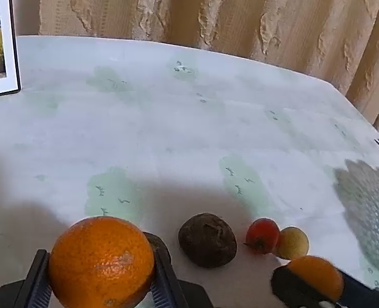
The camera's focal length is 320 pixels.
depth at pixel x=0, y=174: 20.8cm
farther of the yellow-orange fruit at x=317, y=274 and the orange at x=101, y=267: the yellow-orange fruit
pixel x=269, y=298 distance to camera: 20.0cm
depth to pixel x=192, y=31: 63.3cm
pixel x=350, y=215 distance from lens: 30.0cm
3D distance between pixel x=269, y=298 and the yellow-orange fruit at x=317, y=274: 5.0cm
